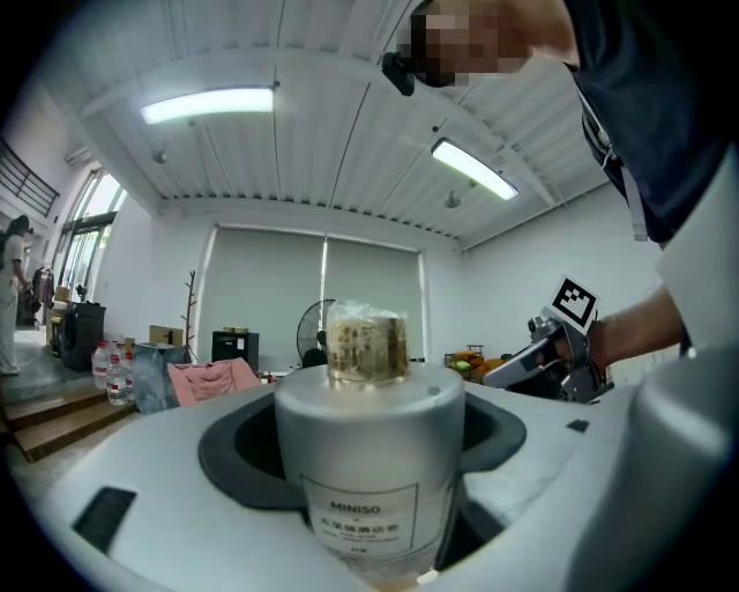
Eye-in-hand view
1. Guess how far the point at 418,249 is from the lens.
About 318.8 cm from the camera.
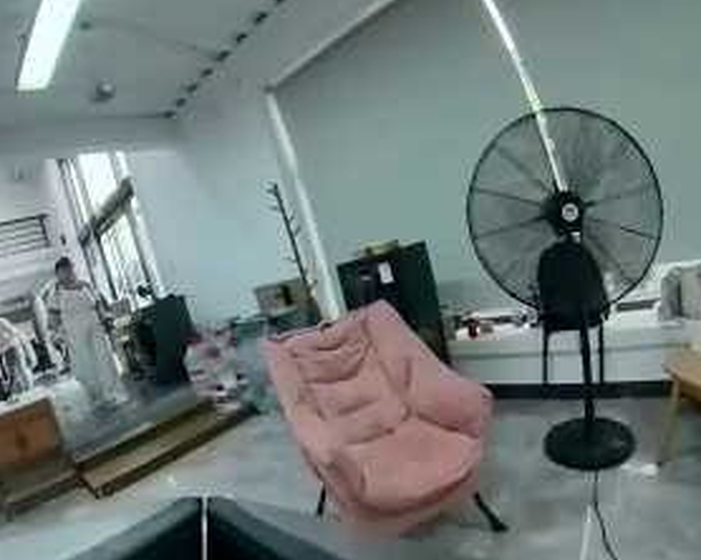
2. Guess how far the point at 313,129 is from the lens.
About 302.9 cm from the camera.
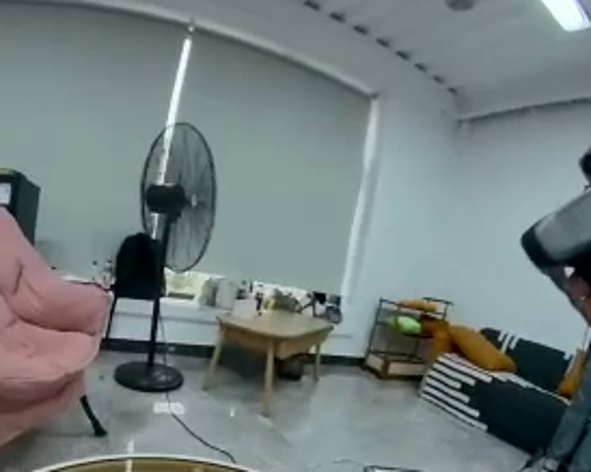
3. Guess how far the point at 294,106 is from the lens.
About 294.6 cm from the camera.
